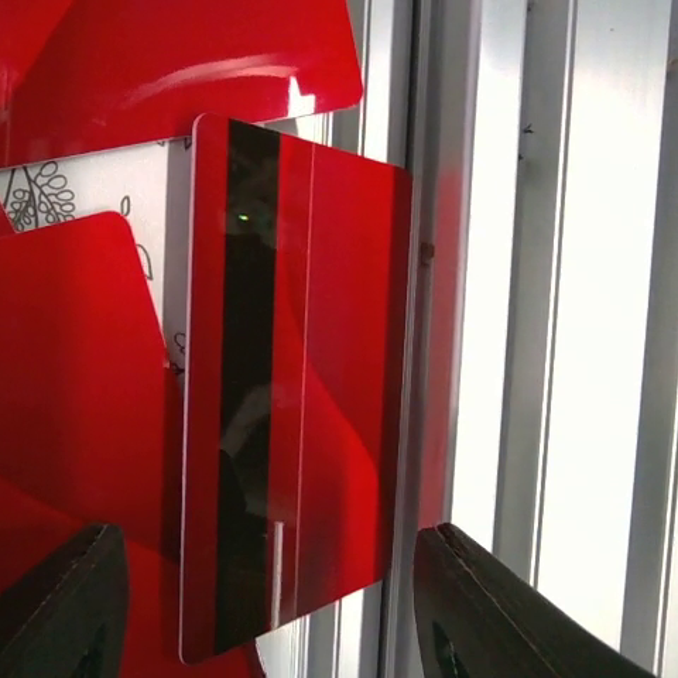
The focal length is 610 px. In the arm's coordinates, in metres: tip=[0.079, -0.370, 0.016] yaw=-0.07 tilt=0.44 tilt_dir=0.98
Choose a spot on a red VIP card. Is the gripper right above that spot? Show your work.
Red VIP card: pixel (298, 240)
Spot straight below the gripper: (262, 537)
Offset right in the image ≈ 0.006 m
Offset up in the image ≈ 0.051 m
Image right, in the arm's axes = (cos(yaw), sin(yaw)) = (cos(-0.07), sin(-0.07)) = (0.998, -0.070)
Image up, in the arm's axes = (-sin(yaw), cos(yaw)) = (0.070, 0.998)
Move = offset right · image right + offset up · image up = 0.006 · (0.998, -0.070) + 0.051 · (0.070, 0.998) = (0.010, 0.050) m
Goal = tip + move = (0.079, -0.370) + (0.010, 0.050) = (0.089, -0.320) m
Distance to move = √(0.010² + 0.050²) = 0.051 m
Lined up (within 0.02 m)? 0.051 ≥ 0.02, so no
